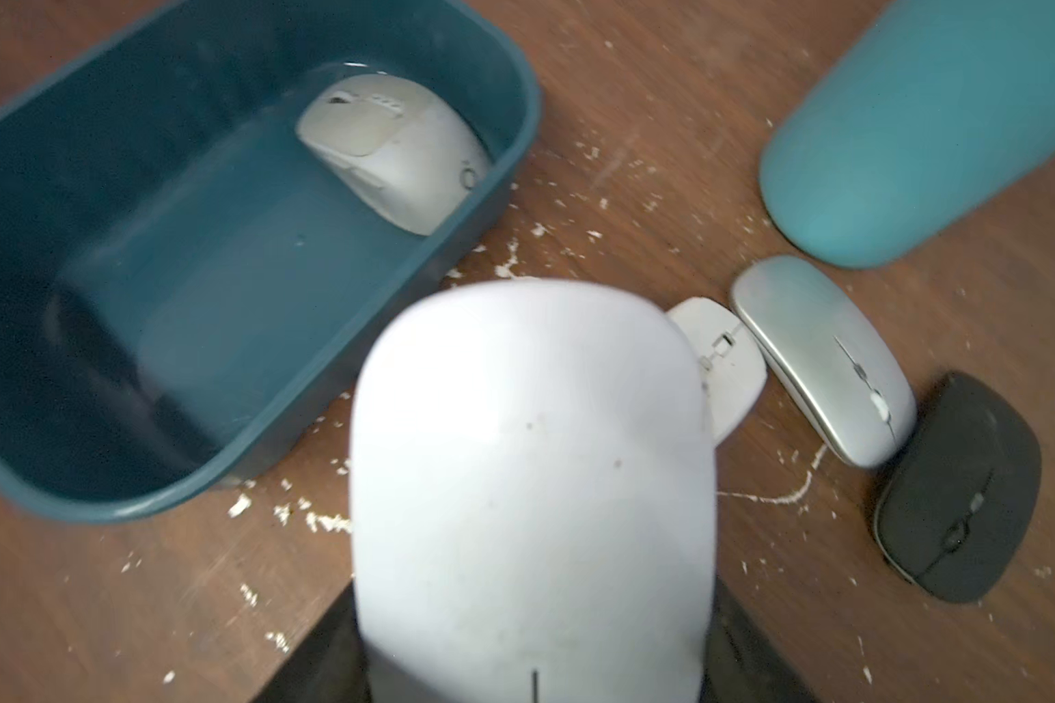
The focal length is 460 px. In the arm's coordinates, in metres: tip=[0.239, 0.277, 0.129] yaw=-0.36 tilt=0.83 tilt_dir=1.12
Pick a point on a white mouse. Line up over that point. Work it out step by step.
White mouse: at (529, 498)
Where the gripper would land: (529, 593)
Error right in the image ≈ -0.003 m
Error up in the image ≈ 0.016 m
Image right, in the arm's axes = (cos(yaw), sin(yaw)) = (cos(-0.36), sin(-0.36)) = (0.936, -0.352)
Image up, in the arm's axes = (-sin(yaw), cos(yaw)) = (0.352, 0.936)
Move = error right × image right + error up × image up = -0.003 × (0.936, -0.352) + 0.016 × (0.352, 0.936) = (0.003, 0.016) m
Target = tip + move = (0.239, 0.277) + (0.003, 0.016) = (0.242, 0.293) m
Length of the move = √(0.003² + 0.016²) = 0.016 m
Lined up already (within 0.02 m)? 0.016 < 0.02, so yes
